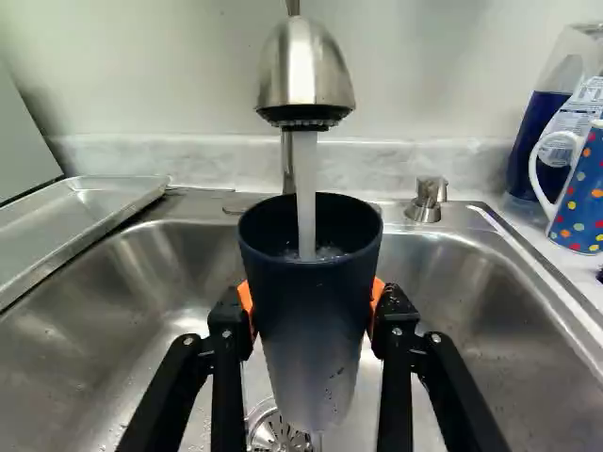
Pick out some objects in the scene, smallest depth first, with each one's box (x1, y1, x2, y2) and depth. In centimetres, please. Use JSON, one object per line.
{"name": "stainless steel sink", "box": [0, 190, 603, 452], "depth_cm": 27.2}
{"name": "metal sink strainer", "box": [246, 397, 318, 452], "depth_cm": 31.2}

